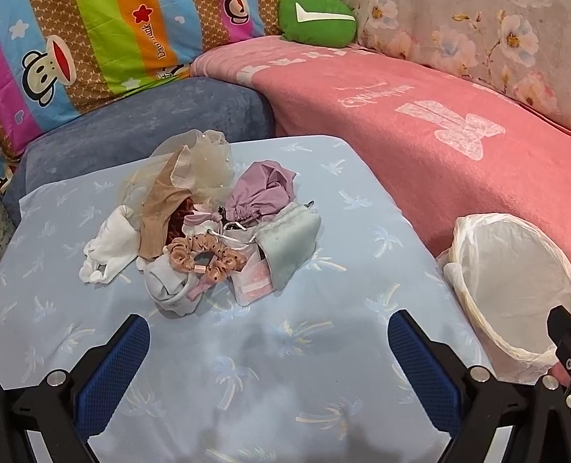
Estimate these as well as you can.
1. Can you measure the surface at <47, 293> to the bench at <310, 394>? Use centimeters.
34.9cm
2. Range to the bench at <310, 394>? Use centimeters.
22.5cm
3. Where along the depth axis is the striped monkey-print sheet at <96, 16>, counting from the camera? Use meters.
0.552m
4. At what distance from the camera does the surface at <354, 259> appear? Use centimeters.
33.3cm
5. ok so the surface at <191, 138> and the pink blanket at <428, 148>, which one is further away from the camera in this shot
the pink blanket at <428, 148>
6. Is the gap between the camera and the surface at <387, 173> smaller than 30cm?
no
